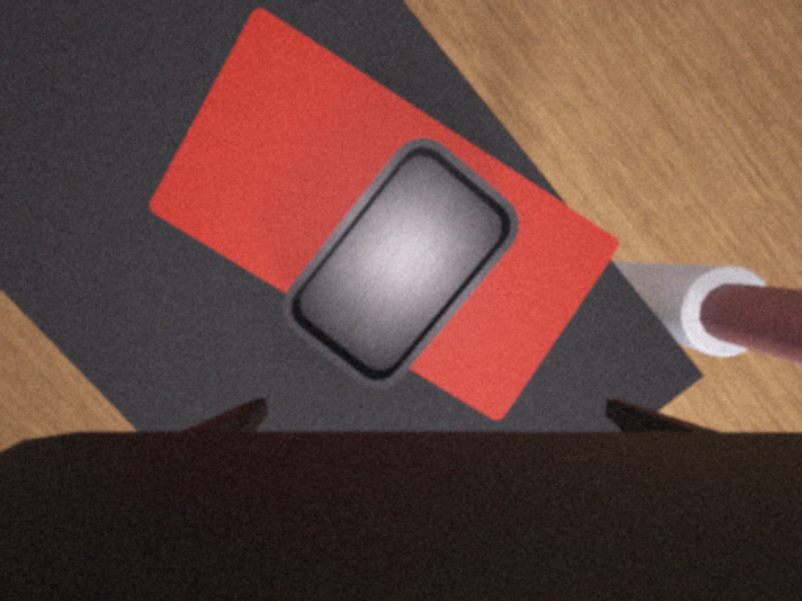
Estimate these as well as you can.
<question>If the gripper were to line up with the tray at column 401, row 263, would it shift left or right?
[A] left [B] right</question>
<answer>A</answer>
<question>If the gripper were to line up with the point at column 329, row 337, would it shift left or right?
[A] left [B] right</question>
<answer>A</answer>
<question>If the gripper were to line up with the point at column 378, row 127, would it shift left or right?
[A] left [B] right</question>
<answer>A</answer>
<question>If the gripper were to line up with the point at column 289, row 25, would it shift left or right?
[A] right [B] left</question>
<answer>B</answer>
